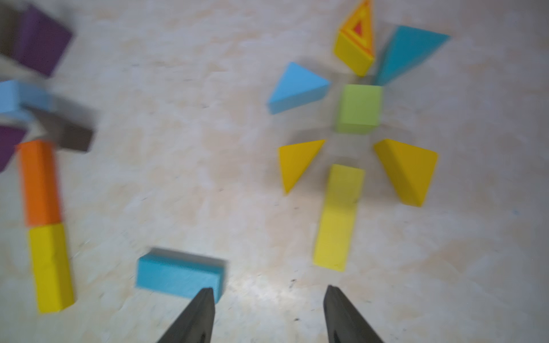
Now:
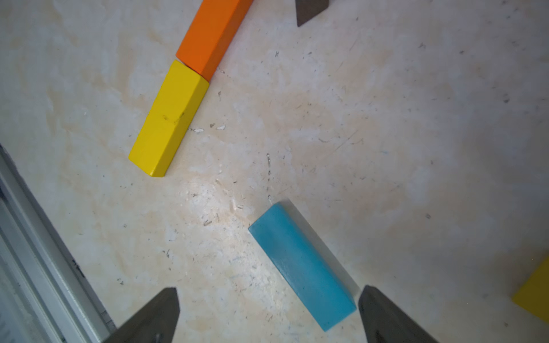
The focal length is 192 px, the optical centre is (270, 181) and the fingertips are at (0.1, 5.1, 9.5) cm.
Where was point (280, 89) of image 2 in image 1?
[103, 191]
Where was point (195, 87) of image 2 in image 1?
[50, 233]
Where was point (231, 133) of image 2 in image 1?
[95, 239]
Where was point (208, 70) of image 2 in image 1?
[53, 217]
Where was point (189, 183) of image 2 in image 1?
[93, 291]
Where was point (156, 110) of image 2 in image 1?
[37, 267]
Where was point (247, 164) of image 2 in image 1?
[117, 248]
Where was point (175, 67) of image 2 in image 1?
[32, 232]
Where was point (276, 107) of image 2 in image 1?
[108, 202]
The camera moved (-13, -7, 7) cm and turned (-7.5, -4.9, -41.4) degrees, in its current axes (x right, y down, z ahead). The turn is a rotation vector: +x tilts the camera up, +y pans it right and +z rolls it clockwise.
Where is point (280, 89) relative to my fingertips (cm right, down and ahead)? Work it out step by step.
Match in image 1: (103, 191)
Lens distortion: small
Corrected for the turn = (103, 191) rotated by (7.5, 4.9, 41.4) degrees = (165, 63)
Parallax in x = 165 - 280 = -115 px
Pixels from centre = 165 - 270 = -105 px
Depth = (focal length · move right - pixels from centre · move ahead) / parallax = (192 · (-13) - (-105) · 7) / (-115) = (-2496 - (-735)) / (-115) = -1761 / (-115) = 15.3 cm
Right of the camera ≈ 0.8 cm
Down from the camera ≈ -6.9 cm
Offset = (right, down, depth) - fingertips = (0.8, -6.9, 15.3) - (0.1, 5.1, 9.5) = (0.7, -12.0, 5.8) cm
Is that point where the fingertips would close? no
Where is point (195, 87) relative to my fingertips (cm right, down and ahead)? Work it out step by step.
Match in image 1: (50, 233)
Lens distortion: small
Corrected for the turn = (50, 233) rotated by (7.5, 4.9, 41.4) degrees = (106, 64)
Parallax in x = 106 - 195 = -89 px
Pixels from centre = 106 - 270 = -164 px
Depth = (focal length · move right - pixels from centre · move ahead) / parallax = (192 · (-13) - (-164) · 7) / (-89) = (-2496 - (-1148)) / (-89) = -1348 / (-89) = 15.1 cm
Right of the camera ≈ -6.0 cm
Down from the camera ≈ -7.0 cm
Offset = (right, down, depth) - fingertips = (-6.0, -7.0, 15.1) - (0.1, 5.1, 9.5) = (-6.1, -12.1, 5.6) cm
Is that point where the fingertips would close? no
